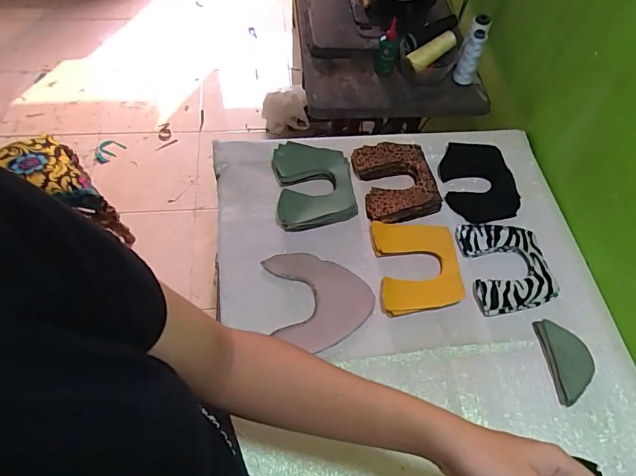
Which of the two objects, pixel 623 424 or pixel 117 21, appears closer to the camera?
pixel 623 424

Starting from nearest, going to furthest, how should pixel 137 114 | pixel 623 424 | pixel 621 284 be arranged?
pixel 623 424 → pixel 621 284 → pixel 137 114

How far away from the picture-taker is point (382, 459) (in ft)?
1.810

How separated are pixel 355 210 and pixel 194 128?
1.381m

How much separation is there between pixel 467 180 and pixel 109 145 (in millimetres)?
1565

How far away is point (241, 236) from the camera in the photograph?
720mm

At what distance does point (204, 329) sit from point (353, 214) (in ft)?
1.438

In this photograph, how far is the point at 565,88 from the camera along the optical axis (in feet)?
2.564

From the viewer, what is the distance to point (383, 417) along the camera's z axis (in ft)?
1.107

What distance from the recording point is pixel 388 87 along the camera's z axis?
37.22 inches

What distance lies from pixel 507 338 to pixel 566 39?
0.552m

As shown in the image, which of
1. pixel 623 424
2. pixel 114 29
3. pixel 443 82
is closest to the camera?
pixel 623 424

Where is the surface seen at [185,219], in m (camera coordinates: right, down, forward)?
(-0.501, -0.070, 1.654)

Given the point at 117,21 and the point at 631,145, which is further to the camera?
the point at 117,21

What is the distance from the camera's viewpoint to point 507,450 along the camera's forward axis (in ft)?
1.004

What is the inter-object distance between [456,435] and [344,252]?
1.344 ft

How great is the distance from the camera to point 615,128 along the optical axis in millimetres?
665

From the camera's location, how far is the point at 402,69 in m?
0.936

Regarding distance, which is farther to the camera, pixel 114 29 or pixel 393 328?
pixel 114 29

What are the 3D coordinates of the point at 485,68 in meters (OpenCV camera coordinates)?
(0.395, -0.397, 1.022)

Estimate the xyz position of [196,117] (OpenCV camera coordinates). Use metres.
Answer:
(-0.543, -0.538, 1.955)

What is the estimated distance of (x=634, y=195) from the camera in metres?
0.620

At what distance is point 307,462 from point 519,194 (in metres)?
0.569
